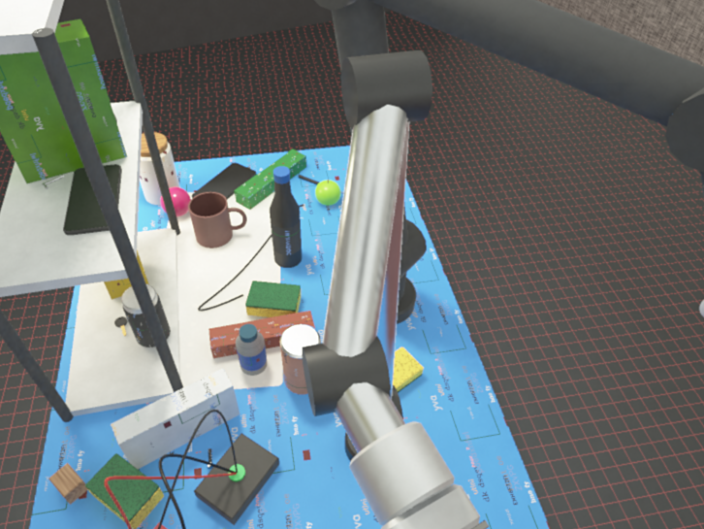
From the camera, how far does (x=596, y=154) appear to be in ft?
8.667

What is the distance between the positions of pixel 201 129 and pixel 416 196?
1.112 meters

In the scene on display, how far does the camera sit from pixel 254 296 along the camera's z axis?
107.1 centimetres

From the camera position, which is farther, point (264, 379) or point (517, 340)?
point (517, 340)

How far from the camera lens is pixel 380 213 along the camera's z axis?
19.32 inches

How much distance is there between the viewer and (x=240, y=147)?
2.604 m

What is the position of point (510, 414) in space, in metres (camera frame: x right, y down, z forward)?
(0.483, 0.459, 1.718)

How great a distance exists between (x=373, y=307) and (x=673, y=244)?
2.163 metres

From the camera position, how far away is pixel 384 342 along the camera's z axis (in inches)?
27.40

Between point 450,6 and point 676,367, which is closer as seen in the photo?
point 450,6

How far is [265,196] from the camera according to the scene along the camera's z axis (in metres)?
1.310

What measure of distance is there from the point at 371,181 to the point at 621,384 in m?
1.626

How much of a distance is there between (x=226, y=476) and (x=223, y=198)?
57.7 centimetres

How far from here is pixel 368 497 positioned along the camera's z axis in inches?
17.73

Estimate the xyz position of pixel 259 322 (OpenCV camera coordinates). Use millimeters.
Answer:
(-171, 107, 1029)

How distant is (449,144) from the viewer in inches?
104.99

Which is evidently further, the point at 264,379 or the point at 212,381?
the point at 264,379
